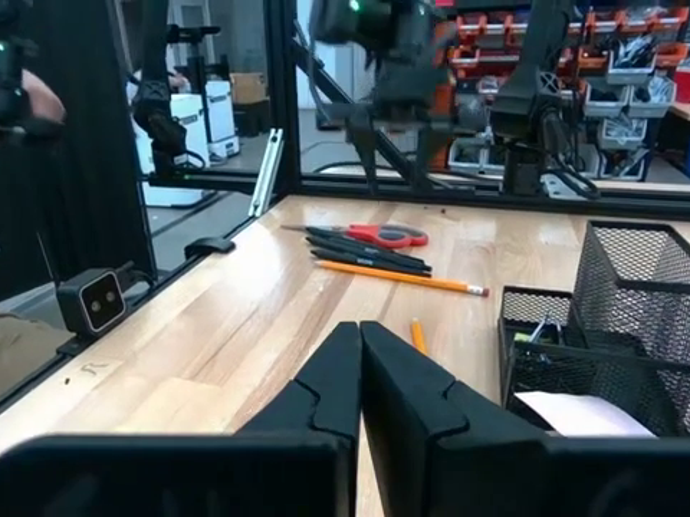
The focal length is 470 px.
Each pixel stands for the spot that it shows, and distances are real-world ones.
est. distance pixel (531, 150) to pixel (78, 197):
181.7 centimetres
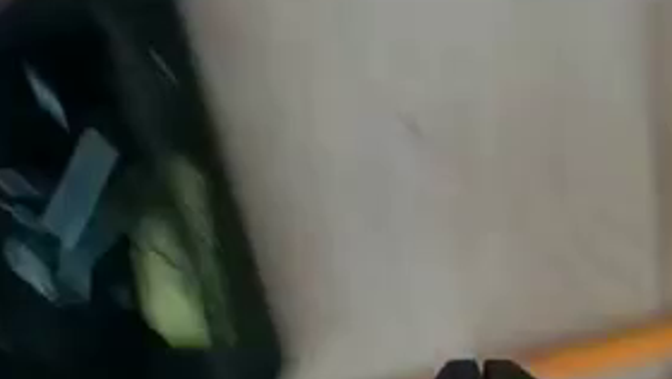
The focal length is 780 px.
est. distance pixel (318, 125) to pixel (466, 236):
4.6 centimetres
